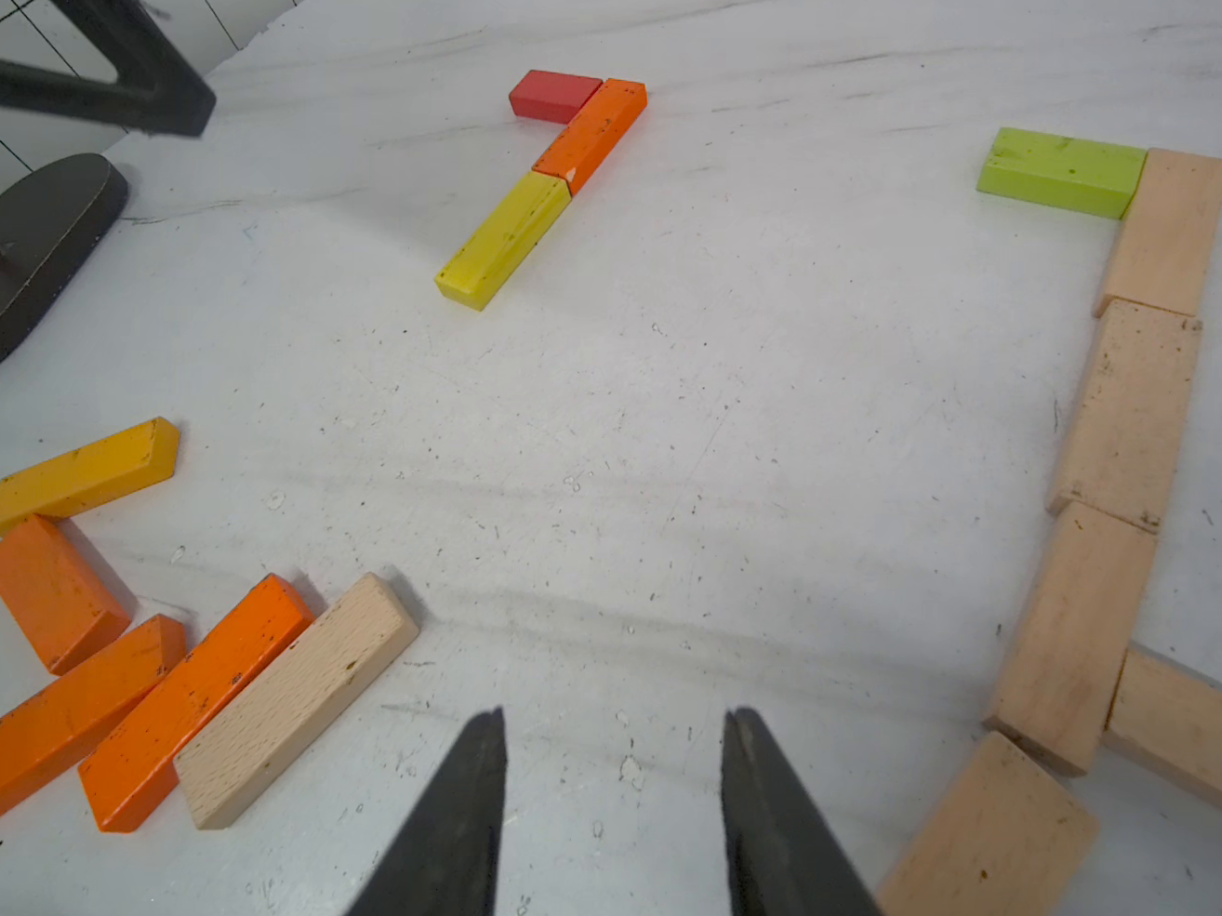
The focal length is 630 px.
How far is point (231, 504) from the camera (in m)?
0.302
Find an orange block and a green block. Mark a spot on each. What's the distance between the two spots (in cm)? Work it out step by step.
Orange block: at (131, 776), depth ≈ 22.6 cm
Green block: at (1042, 168), depth ≈ 28.8 cm
Difference across the image ≈ 43.5 cm
Depth difference = 28.8 − 22.6 = 6.2 cm
Distance = √(difference across the image² + depth difference²) = √(43.5² + 6.2²) = 43.9 cm
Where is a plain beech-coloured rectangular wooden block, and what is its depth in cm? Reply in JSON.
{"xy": [1186, 726], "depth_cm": 17.1}
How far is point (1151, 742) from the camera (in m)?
0.171
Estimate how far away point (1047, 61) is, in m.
0.347
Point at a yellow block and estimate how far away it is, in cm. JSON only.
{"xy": [126, 463], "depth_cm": 31.1}
